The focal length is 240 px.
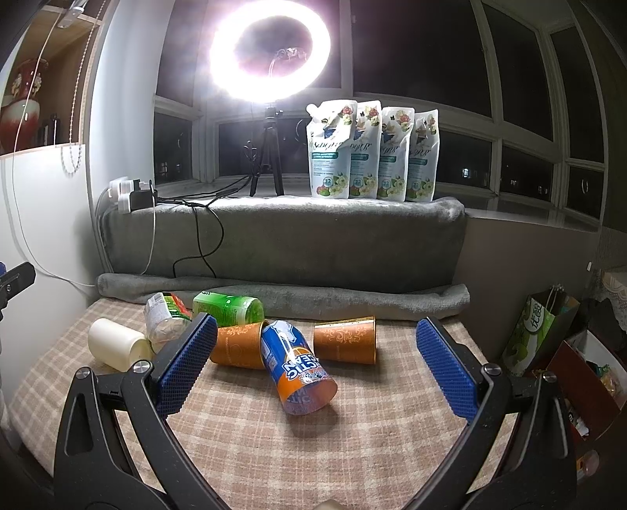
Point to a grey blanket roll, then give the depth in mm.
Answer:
[274, 298], 419 mm

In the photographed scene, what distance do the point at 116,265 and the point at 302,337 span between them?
524mm

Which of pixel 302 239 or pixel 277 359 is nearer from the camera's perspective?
pixel 277 359

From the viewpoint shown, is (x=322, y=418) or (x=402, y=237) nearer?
(x=322, y=418)

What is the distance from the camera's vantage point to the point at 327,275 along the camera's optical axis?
44.5 centimetres

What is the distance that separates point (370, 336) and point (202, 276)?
351mm

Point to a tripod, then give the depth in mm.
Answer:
(270,141), 469 mm

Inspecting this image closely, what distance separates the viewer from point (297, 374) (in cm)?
23.2

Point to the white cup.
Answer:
(116,349)

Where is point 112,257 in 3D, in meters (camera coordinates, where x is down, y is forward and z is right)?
(0.023, 0.458, -0.520)

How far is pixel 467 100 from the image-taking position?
3.128 ft

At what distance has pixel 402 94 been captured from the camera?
3.222 ft

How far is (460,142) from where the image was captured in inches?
41.40

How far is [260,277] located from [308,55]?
0.49m

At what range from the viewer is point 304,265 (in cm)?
44.0

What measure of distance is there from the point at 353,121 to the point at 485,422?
516 millimetres

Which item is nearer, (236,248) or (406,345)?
(406,345)

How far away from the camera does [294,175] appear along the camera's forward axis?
1.17 m

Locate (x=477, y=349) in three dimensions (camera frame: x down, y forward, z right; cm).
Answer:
(16.6, 30.5, 26.5)

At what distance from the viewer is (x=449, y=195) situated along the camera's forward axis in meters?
1.11
